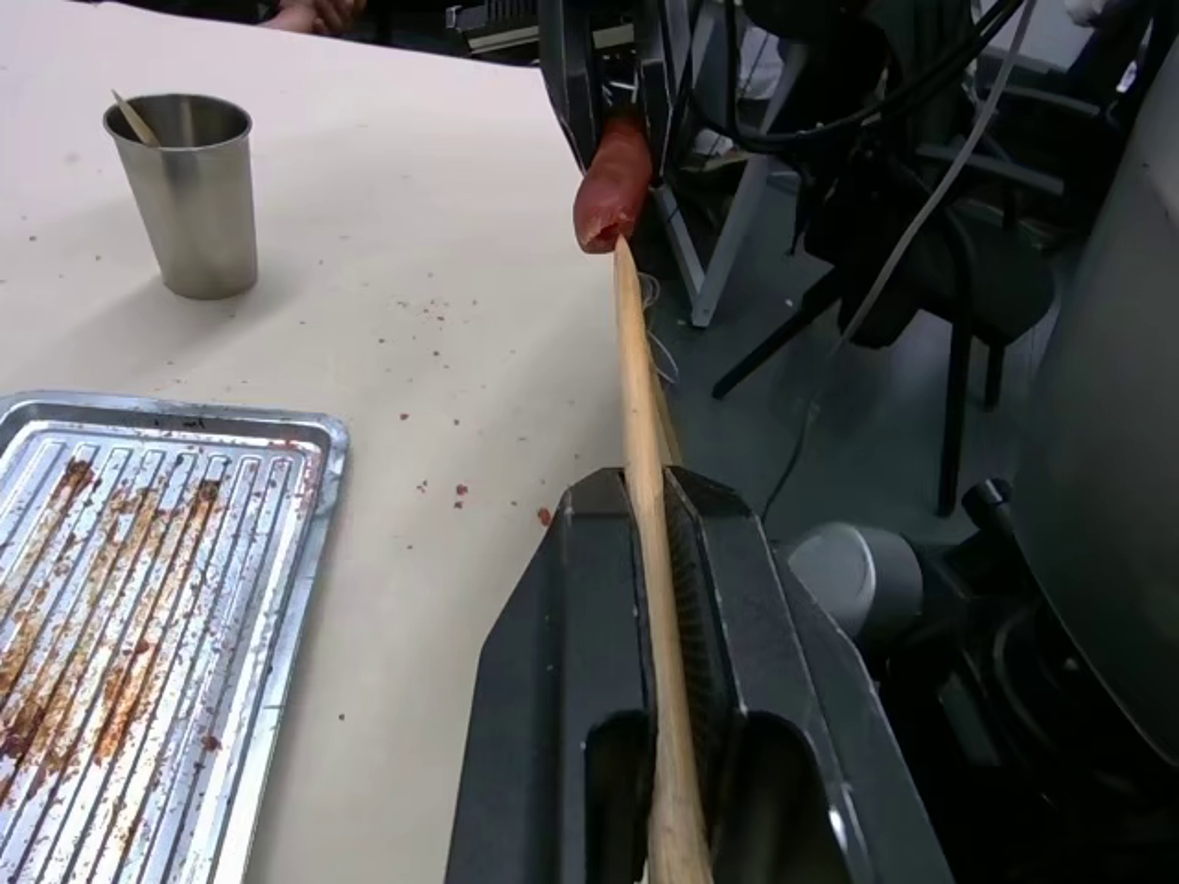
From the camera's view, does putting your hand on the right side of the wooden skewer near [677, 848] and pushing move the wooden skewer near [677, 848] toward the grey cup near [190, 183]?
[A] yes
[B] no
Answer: A
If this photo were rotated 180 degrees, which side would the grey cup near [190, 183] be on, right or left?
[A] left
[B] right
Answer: B
